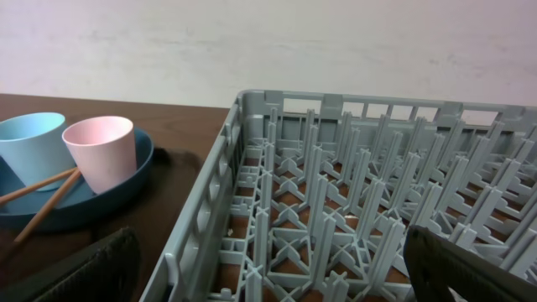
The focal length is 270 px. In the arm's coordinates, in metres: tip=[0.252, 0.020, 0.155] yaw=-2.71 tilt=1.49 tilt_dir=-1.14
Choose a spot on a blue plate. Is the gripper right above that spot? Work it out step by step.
Blue plate: at (82, 206)
Going straight down, the gripper lands: below the picture
Error right in the picture ~ -0.190 m
Error up in the picture ~ 0.147 m
Picture right, in the arm's axes = (cos(yaw), sin(yaw)) = (cos(-2.71), sin(-2.71)) = (-0.908, -0.418)
Picture up, in the arm's axes = (-sin(yaw), cos(yaw)) = (0.418, -0.908)
Move = error right * picture right + error up * picture up = -0.190 * (-0.908, -0.418) + 0.147 * (0.418, -0.908) = (0.234, -0.054) m
Target = tip + move = (0.252, 0.020) + (0.234, -0.054) = (0.486, -0.034) m
Length of the move = sqrt(0.234**2 + (-0.054)**2) = 0.240 m
Lined up (within 0.02 m)? 0.240 >= 0.02, so no
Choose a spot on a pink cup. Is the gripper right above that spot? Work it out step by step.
Pink cup: at (96, 150)
Going straight down, the gripper lands: below the picture
Error right in the picture ~ -0.185 m
Error up in the picture ~ 0.188 m
Picture right, in the arm's axes = (cos(yaw), sin(yaw)) = (cos(-2.71), sin(-2.71)) = (-0.908, -0.418)
Picture up, in the arm's axes = (-sin(yaw), cos(yaw)) = (0.418, -0.908)
Move = error right * picture right + error up * picture up = -0.185 * (-0.908, -0.418) + 0.188 * (0.418, -0.908) = (0.247, -0.093) m
Target = tip + move = (0.252, 0.020) + (0.247, -0.093) = (0.499, -0.073) m
Length of the move = sqrt(0.247**2 + (-0.093)**2) = 0.264 m
Lined up (within 0.02 m)? 0.264 >= 0.02, so no
